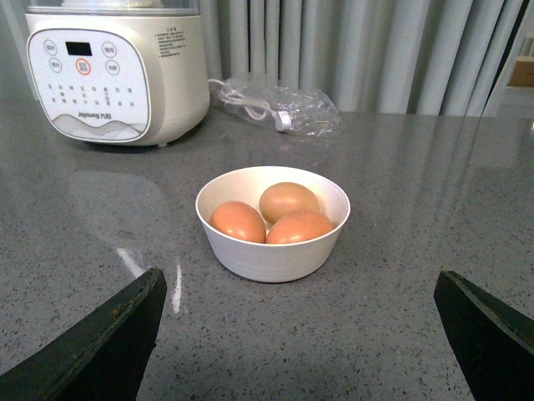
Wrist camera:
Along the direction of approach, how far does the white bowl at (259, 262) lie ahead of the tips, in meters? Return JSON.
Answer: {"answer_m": 0.098}
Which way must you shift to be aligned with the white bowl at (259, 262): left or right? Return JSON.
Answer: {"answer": "left"}
